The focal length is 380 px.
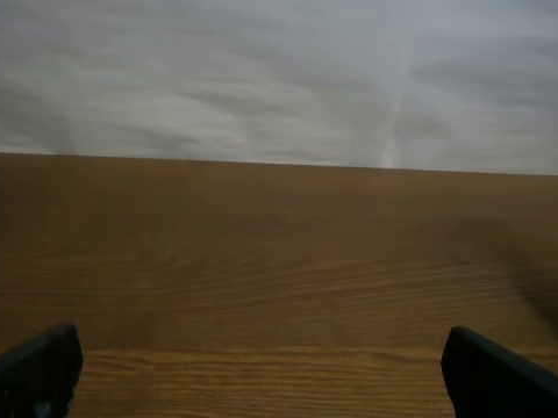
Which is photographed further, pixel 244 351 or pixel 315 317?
pixel 315 317

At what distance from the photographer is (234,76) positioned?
1.901 ft

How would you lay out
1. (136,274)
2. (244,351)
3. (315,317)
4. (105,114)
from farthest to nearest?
(105,114) → (136,274) → (315,317) → (244,351)

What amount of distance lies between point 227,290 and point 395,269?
18.8cm

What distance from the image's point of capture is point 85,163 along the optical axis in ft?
1.943

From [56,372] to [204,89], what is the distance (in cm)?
55.1

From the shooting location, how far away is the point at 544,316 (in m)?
0.379

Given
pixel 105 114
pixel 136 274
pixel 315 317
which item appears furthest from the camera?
pixel 105 114

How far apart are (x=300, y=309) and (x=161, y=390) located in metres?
0.142

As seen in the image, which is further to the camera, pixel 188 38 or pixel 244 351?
pixel 188 38

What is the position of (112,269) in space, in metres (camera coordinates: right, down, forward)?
(-0.171, 0.063, 0.375)

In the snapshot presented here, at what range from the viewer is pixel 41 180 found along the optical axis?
1.727 ft

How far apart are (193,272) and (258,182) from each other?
23.1 cm

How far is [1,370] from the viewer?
0.070m

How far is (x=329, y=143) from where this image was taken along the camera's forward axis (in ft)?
2.134

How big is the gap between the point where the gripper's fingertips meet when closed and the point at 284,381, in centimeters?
21.1

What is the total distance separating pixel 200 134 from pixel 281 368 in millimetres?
432

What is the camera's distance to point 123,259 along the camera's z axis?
390 millimetres

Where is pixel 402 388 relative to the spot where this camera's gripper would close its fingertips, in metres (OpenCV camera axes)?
(0.099, 0.100, 0.194)

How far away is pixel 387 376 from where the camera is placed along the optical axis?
298 mm

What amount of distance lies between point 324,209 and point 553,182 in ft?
1.500

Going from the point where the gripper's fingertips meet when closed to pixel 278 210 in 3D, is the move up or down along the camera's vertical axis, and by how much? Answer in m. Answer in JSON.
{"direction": "up", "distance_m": 0.034}

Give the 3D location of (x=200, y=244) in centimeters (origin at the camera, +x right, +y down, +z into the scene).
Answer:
(-9.0, 4.1, 42.7)

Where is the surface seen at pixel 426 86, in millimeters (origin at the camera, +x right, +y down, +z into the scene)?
(234, -196, 616)

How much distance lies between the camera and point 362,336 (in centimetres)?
33.2

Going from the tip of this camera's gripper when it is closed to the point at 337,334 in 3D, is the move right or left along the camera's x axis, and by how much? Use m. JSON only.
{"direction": "right", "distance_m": 0.056}

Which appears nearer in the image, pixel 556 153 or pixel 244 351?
pixel 244 351
